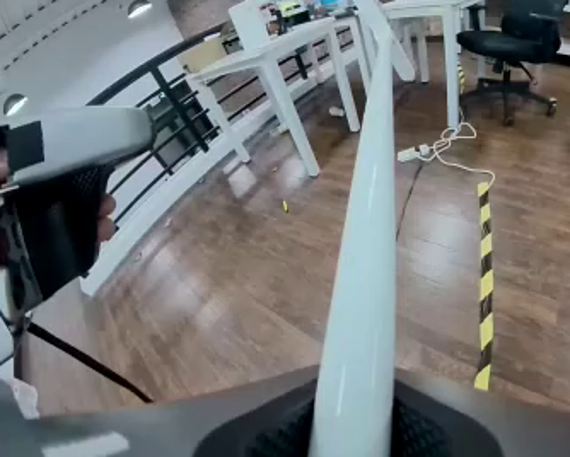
Given the point at x=473, y=150 and the point at x=135, y=350, return the one farther from the camera.
Answer:
The point at x=135, y=350.
Tell me the distance between the camera and the point at x=282, y=219.
Answer:
4.7 ft.
Quick one: depth of the point at x=439, y=229?
Answer:
3.1 ft.
How far does the point at x=222, y=270 lie from the point of view of this shot?
Answer:
4.5 ft.
